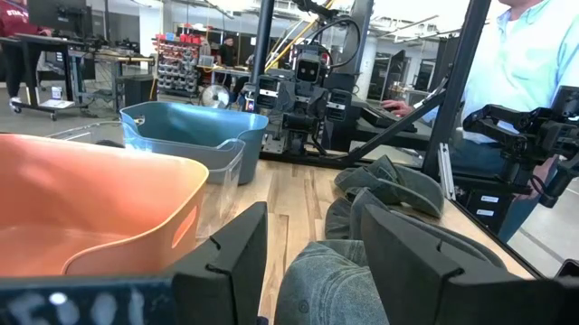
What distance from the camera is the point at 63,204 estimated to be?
0.331 m

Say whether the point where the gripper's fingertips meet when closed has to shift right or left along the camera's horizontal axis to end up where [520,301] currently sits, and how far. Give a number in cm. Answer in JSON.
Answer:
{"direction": "right", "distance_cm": 2.4}

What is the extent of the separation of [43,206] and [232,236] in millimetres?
370

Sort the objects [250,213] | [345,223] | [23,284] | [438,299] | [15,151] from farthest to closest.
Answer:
1. [345,223]
2. [15,151]
3. [250,213]
4. [438,299]
5. [23,284]

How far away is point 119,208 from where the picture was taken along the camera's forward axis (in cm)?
33.4

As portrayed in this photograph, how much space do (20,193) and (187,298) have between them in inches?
15.89

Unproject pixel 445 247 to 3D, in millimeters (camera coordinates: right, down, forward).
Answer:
(38, 20, 72)

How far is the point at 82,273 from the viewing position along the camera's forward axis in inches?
6.42

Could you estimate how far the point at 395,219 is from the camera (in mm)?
92

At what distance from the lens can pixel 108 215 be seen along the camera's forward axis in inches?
13.20

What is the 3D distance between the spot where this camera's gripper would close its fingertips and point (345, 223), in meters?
0.357

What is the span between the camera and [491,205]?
0.720 m

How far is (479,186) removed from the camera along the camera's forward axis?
70.1 centimetres

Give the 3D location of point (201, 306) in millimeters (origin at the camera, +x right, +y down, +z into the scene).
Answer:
(-14, 21, 44)

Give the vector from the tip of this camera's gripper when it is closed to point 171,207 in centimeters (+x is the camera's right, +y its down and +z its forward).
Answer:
(-14.6, 2.8, 22.0)

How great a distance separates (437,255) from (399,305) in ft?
0.068

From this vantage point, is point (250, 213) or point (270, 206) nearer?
point (250, 213)

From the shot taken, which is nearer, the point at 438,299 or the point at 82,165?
the point at 438,299

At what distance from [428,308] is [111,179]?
0.349 meters

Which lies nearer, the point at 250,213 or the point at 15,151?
the point at 250,213

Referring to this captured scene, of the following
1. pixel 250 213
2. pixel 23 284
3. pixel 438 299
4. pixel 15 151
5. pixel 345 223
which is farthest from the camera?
pixel 345 223

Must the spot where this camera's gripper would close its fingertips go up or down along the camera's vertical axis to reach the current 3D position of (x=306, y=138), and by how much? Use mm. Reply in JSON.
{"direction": "up", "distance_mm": 84}

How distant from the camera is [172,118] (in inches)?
24.80

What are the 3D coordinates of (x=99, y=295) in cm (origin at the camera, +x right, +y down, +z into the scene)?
(-2.3, 1.6, 3.5)

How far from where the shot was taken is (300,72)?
551 mm

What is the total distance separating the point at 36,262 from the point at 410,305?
1.175 ft
